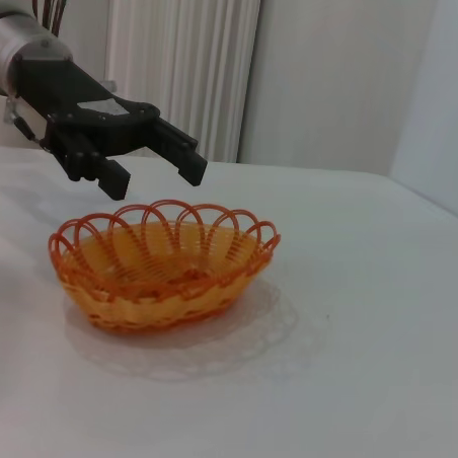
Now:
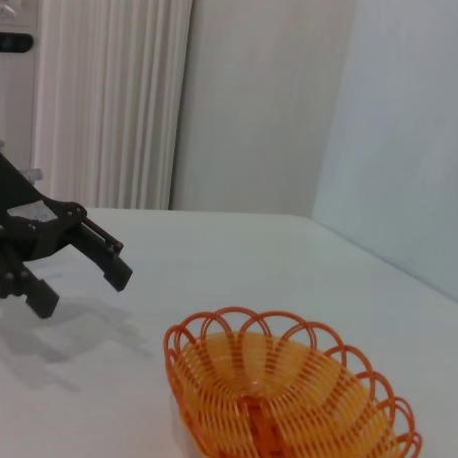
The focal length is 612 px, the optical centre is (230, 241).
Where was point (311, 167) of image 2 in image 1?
[388, 124]
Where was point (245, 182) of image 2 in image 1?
[316, 138]
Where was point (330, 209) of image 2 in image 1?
[408, 166]
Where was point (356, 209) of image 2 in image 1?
[436, 167]
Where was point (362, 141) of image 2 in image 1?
[448, 94]
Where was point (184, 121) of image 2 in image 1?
[256, 73]
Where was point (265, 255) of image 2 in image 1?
[338, 211]
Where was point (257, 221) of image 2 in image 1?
[330, 176]
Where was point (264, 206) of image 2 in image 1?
[335, 163]
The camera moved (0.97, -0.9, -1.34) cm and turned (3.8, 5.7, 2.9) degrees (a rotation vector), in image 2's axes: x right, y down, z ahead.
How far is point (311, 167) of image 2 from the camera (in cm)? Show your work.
Same point in image 1: (388, 124)
Lens distortion: small
Corrected for the turn = (388, 124) rotated by (-3.8, -5.7, -2.9) degrees = (318, 161)
Disparity in x = 318 − 311 = 7 px, too small to triangulate
Depth by eye ≈ 119.1 cm
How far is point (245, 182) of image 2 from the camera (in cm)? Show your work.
Same point in image 1: (316, 138)
Lens distortion: small
Corrected for the turn = (316, 138) rotated by (-3.8, -5.7, -2.9) degrees = (250, 177)
Disparity in x = 250 − 245 = 5 px, too small to triangulate
Depth by eye ≈ 147.4 cm
